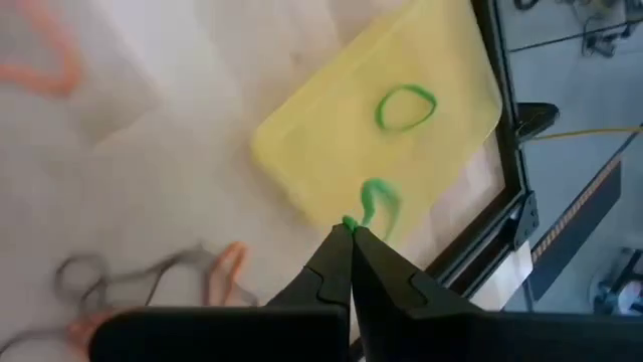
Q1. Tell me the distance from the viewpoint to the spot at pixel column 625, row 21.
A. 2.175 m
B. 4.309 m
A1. A. 2.175 m

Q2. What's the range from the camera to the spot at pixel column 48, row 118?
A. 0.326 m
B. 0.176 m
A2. B. 0.176 m

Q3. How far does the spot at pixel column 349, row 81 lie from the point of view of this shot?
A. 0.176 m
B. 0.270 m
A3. B. 0.270 m

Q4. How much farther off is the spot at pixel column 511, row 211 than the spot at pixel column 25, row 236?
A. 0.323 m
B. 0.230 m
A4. B. 0.230 m

